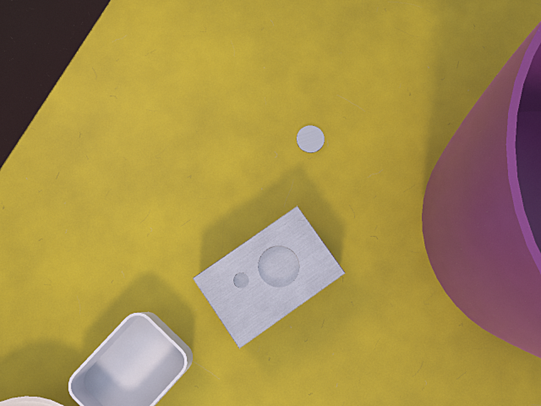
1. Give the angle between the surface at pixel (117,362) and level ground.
~0°
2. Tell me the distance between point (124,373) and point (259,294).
~118 millimeters
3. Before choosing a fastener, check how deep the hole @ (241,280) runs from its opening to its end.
~5 millimeters
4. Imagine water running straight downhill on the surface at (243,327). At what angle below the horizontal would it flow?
~0°
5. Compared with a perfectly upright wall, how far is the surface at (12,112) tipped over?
~0°
